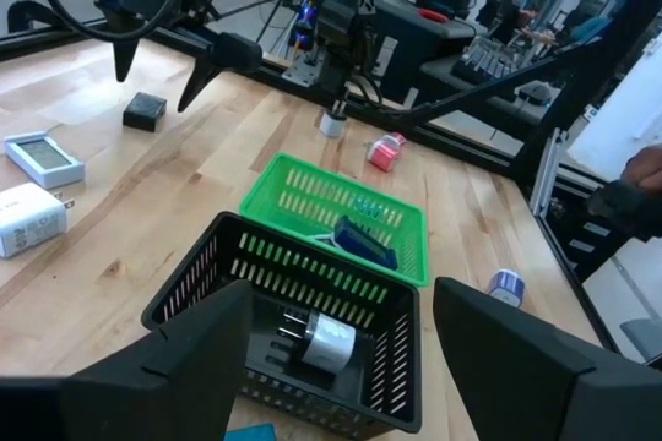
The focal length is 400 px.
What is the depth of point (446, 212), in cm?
51.6
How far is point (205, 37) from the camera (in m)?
0.42
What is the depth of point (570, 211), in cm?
68.9
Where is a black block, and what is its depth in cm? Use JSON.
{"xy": [146, 109], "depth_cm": 44.2}
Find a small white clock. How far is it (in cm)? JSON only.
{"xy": [53, 167], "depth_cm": 32.9}
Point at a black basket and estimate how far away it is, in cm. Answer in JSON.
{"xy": [238, 249], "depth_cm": 29.0}
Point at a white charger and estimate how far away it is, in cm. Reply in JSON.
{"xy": [15, 218], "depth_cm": 25.5}
